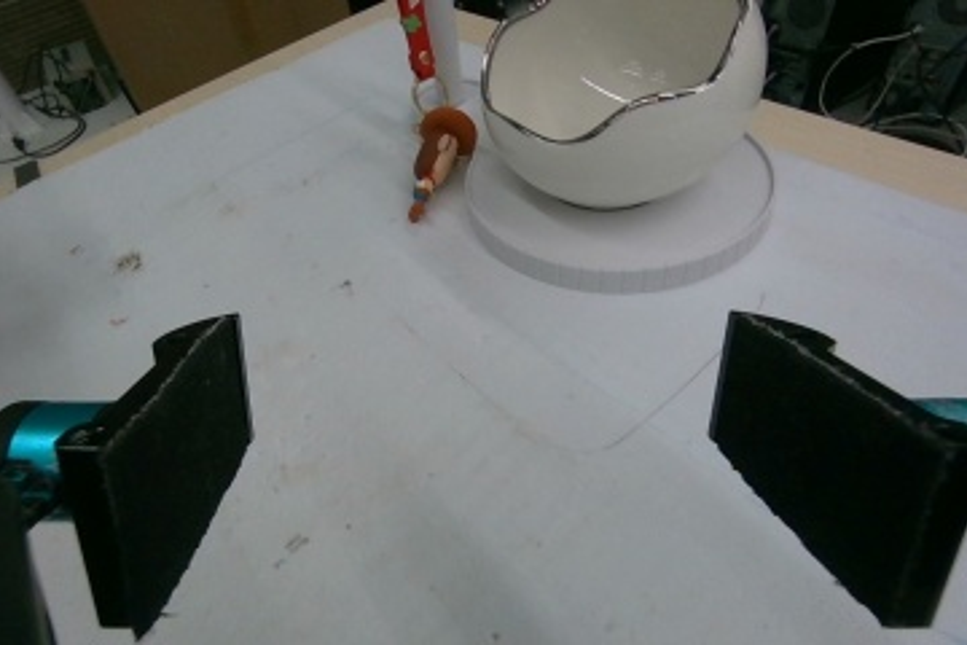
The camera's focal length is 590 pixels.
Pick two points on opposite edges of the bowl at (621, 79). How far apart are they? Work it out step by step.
True size ≈ 12.7 cm
Edges: (484, 104), (756, 104)
Apparent size = 756 − 484 = 272 px
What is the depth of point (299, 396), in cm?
27.9
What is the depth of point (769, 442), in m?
0.087
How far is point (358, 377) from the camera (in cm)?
28.0
